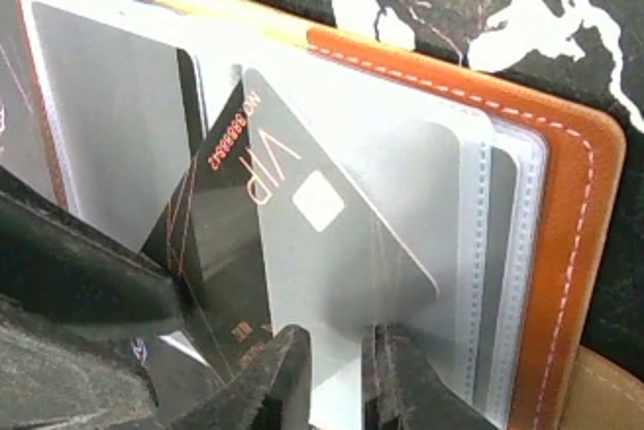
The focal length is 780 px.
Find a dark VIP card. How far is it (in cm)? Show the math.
Position in the image: (273, 242)
Opposite edges: (192, 165), (353, 358)
Span in pixels = √((353 - 192)² + (358 - 165)²) = 251 px
Actual span ≈ 5.4 cm
Distance from the camera = focal length × actual span / span in pixels = 780 × 5.4 / 251 = 16.8 cm
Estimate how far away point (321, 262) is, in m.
0.15
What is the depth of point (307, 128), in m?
0.14
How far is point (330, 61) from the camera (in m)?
0.13
